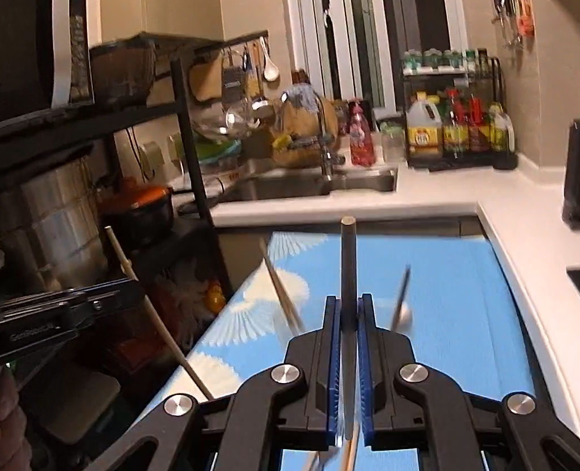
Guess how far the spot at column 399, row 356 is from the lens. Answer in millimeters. 87 mm.
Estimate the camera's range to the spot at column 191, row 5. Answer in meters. 1.142 m.
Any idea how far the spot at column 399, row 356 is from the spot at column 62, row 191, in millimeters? 773 mm.
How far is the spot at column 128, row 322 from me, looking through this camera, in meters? 0.860 m.
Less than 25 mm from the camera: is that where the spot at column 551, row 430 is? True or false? False.
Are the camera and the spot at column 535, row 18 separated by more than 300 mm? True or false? True.
